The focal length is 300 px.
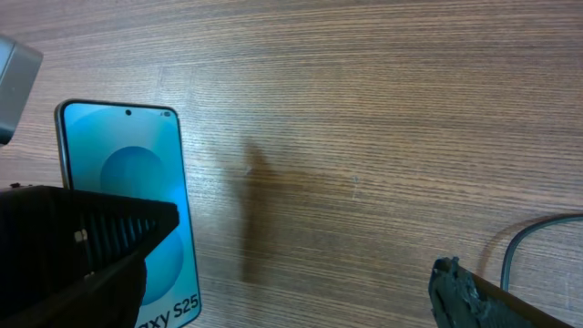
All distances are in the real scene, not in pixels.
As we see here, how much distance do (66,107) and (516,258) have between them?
276 mm

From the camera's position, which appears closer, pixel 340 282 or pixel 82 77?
pixel 340 282

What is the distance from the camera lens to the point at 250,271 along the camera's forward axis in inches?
9.08

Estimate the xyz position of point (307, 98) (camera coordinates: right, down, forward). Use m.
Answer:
(0.015, -0.052, 0.242)

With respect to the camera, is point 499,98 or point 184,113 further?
point 184,113

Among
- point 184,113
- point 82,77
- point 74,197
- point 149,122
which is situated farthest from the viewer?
point 82,77

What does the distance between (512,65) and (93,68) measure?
37.6cm

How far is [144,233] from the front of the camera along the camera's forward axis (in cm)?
16.3

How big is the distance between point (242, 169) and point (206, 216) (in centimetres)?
5.0

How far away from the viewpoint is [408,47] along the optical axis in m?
0.229

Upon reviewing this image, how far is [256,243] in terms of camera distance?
233 millimetres

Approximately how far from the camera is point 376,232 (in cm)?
21.3

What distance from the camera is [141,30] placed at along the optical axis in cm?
29.7

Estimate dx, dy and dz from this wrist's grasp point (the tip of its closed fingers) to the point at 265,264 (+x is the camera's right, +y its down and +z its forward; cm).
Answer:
(-1.8, 4.4, 13.4)

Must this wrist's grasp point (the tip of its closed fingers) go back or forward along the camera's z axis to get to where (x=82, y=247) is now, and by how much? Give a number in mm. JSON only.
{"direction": "forward", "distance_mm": 37}

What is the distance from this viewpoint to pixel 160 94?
278 mm

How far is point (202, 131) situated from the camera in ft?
0.854

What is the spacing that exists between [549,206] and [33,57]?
0.295 m

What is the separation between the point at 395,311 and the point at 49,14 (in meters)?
0.460

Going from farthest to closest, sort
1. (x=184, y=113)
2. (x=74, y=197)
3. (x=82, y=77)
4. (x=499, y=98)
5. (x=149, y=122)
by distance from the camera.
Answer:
(x=82, y=77) > (x=184, y=113) > (x=499, y=98) > (x=149, y=122) > (x=74, y=197)

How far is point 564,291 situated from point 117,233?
0.263 m

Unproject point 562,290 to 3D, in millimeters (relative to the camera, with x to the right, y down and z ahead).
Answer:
(170, 79, 182)

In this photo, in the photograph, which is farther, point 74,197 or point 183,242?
point 183,242

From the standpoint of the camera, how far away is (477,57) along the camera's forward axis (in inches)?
8.48

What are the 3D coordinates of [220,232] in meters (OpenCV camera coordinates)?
(-0.055, 0.057, 0.242)

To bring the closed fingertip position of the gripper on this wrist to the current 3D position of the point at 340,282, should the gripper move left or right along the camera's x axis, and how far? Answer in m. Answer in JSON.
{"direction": "right", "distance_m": 0.037}

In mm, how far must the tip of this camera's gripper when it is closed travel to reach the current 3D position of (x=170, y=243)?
117
